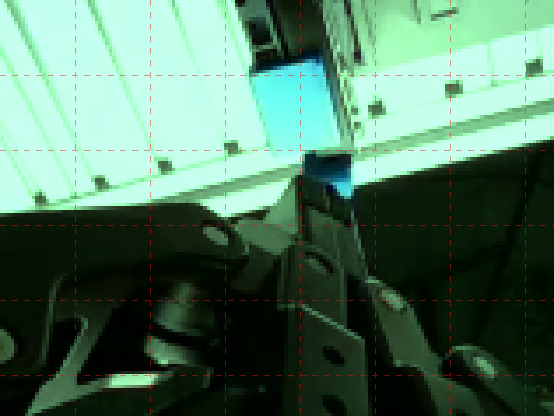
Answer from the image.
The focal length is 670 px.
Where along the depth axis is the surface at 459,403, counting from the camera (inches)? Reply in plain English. The surface at 459,403 appears at a camera distance of 3.8 in.
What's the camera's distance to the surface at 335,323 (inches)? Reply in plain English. Relative to the camera, the surface at 335,323 sits at a depth of 4.3 in.
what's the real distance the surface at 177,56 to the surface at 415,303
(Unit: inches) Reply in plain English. Straight-line distance, the surface at 177,56 to the surface at 415,303: 44.0 in.
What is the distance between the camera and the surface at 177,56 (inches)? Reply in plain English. The camera is separated from the surface at 177,56 by 13.6 in.
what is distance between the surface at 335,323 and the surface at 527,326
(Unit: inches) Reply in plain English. The Euclidean distance from the surface at 335,323 to the surface at 527,326 measures 55.7 in.
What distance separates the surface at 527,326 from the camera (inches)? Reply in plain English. The surface at 527,326 sits 55.4 in from the camera.
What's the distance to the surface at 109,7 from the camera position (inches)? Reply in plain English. The distance between the lens and the surface at 109,7 is 13.2 in.
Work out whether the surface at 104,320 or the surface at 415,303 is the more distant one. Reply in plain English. Between the surface at 104,320 and the surface at 415,303, the more distant from the lens is the surface at 415,303.
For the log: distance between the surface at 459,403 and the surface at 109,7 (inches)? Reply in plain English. The surface at 459,403 and the surface at 109,7 sit about 11.4 in from each other.
